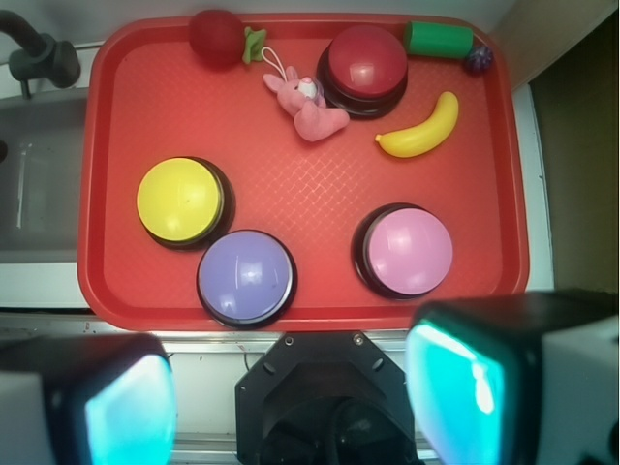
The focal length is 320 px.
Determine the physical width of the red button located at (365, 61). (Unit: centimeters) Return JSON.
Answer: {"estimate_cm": 7.1}
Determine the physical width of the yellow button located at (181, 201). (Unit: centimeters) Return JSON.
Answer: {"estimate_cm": 7.2}
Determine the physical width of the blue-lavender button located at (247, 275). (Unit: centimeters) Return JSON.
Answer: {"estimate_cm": 7.6}
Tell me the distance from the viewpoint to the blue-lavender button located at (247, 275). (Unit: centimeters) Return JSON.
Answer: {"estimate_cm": 25.0}
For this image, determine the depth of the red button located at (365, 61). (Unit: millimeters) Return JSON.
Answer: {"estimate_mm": 280}
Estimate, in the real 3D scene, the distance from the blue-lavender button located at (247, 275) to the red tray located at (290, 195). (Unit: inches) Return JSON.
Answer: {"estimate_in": 3.6}
